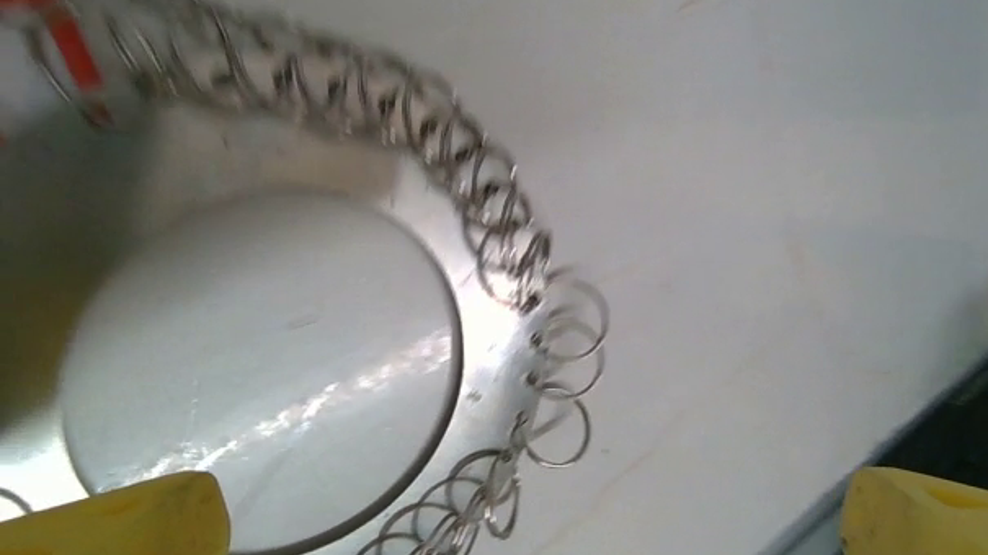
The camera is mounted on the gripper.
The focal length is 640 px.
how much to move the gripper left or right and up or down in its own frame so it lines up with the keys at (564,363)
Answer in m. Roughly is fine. Right by 0.01 m / down by 0.04 m
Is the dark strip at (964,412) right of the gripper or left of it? Right
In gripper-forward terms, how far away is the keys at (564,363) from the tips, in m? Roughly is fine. 0.09 m
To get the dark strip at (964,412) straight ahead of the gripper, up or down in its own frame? Down
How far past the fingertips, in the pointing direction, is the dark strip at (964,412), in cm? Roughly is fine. 21 cm
